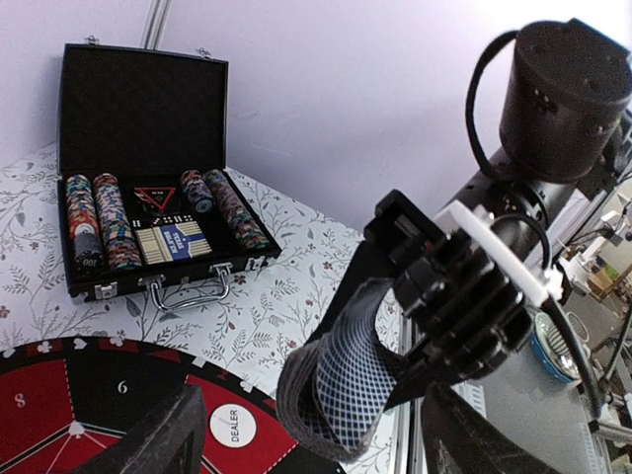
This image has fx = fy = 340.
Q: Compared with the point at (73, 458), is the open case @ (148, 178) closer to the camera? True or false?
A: False.
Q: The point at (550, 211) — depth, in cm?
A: 15 cm.
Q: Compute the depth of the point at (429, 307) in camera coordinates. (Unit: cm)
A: 7 cm.
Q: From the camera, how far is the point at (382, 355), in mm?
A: 148 mm.
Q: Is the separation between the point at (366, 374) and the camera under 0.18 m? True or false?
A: True.
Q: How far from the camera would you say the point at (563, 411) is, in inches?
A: 20 in.
